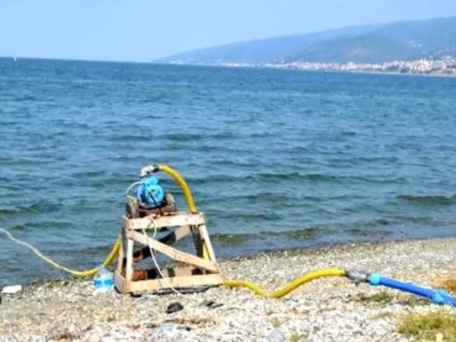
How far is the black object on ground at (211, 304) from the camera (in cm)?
986.7
